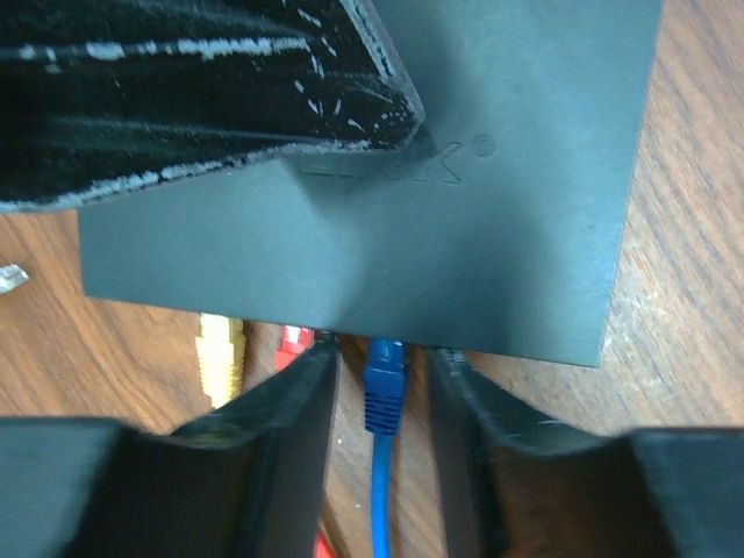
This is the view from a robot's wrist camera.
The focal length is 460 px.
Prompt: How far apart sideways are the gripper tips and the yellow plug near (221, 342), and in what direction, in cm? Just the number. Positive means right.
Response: -5.3

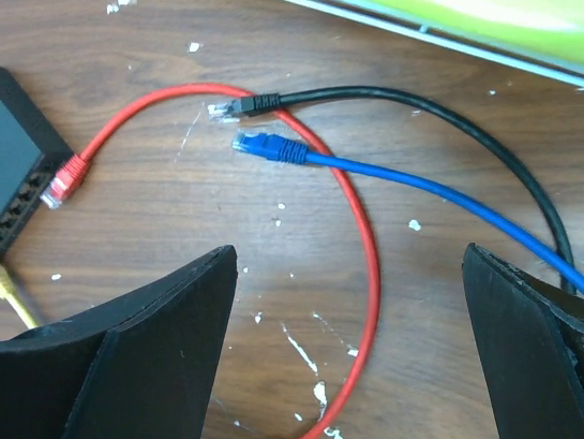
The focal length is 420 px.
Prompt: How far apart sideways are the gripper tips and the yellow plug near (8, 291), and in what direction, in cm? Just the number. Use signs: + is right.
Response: -25.9

